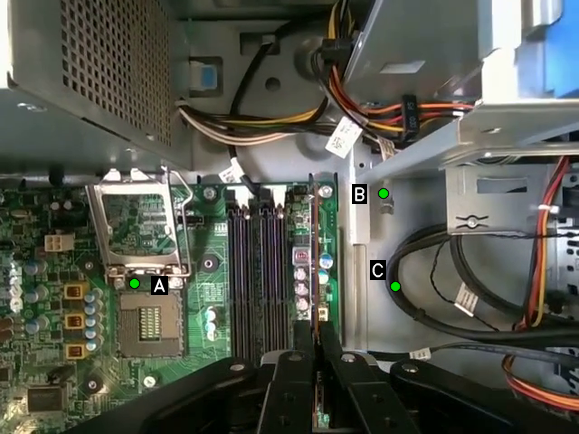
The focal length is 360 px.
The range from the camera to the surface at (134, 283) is 21.9 cm.
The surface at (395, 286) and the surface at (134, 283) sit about 16.5 cm from each other.
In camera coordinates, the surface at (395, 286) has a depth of 23.2 cm.
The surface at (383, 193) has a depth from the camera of 21.6 cm.
